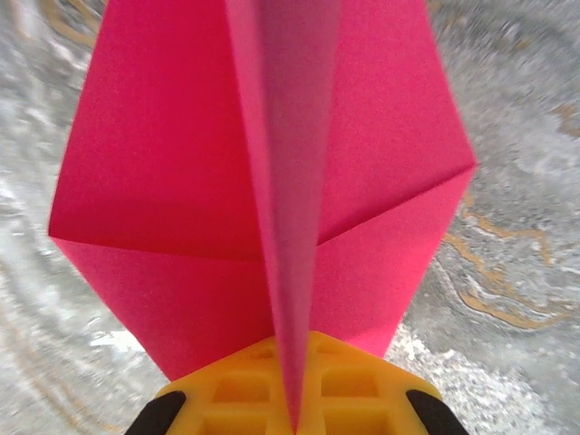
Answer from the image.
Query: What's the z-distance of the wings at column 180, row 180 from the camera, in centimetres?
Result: 7.0 centimetres.
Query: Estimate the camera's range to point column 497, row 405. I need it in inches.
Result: 4.4 inches.
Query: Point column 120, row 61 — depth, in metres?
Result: 0.065 metres.
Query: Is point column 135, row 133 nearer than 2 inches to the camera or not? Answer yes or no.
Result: No.
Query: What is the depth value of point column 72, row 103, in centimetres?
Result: 8.4 centimetres.
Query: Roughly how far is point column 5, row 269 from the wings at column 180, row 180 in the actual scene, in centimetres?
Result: 6.6 centimetres.
